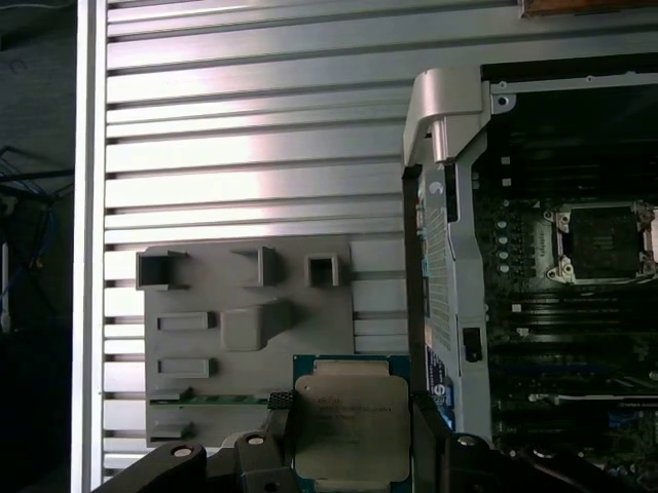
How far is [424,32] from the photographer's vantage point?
0.425 metres

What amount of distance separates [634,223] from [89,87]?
582 mm

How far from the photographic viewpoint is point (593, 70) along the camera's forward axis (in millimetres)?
238

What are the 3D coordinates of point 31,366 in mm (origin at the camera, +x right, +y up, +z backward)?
(-846, -331, -1154)

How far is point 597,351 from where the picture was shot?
1.199 ft

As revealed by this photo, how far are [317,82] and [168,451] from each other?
0.404 metres

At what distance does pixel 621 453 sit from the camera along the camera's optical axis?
0.359m

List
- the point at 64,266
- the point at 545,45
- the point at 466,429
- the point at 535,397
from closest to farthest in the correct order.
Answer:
the point at 466,429, the point at 535,397, the point at 545,45, the point at 64,266

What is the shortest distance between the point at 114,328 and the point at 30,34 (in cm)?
157.9

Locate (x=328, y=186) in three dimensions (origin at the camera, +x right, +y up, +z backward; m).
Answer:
(0.002, 0.067, -0.425)

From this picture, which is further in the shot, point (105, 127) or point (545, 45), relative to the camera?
point (105, 127)

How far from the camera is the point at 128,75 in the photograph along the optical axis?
1.511ft

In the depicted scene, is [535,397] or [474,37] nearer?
[535,397]

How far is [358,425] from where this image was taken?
0.493ft

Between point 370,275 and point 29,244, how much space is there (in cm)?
136.6

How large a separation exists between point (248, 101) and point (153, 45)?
0.437 ft

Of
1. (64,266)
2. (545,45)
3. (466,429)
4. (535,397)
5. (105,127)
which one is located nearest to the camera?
(466,429)

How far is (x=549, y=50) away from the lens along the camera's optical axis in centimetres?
41.0

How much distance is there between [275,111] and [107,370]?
33.2cm

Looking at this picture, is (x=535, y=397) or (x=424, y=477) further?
(x=535, y=397)

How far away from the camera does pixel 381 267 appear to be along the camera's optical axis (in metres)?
0.413

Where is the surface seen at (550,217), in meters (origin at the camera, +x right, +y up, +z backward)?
(0.208, 0.031, -0.377)

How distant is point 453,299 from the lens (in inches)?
9.55
